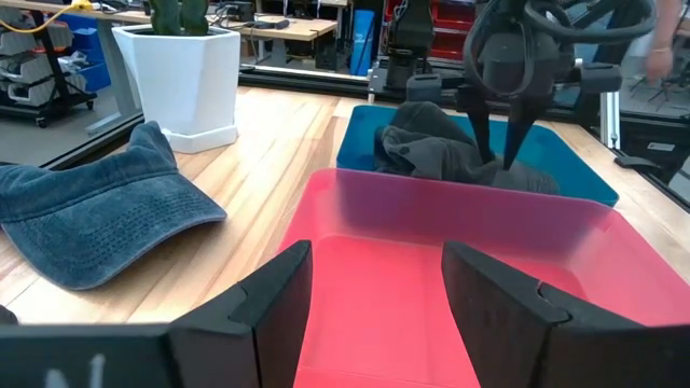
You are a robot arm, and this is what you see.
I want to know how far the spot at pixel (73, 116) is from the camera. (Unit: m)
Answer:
around 3.092 m
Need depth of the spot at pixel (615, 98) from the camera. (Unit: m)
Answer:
around 0.634 m
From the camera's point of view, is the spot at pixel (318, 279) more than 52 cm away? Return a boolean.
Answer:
false
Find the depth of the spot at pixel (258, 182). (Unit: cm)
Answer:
around 42.2 cm
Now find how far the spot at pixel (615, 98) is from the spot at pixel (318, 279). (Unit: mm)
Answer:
around 667 mm
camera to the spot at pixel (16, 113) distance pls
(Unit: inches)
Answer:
around 112.0 in
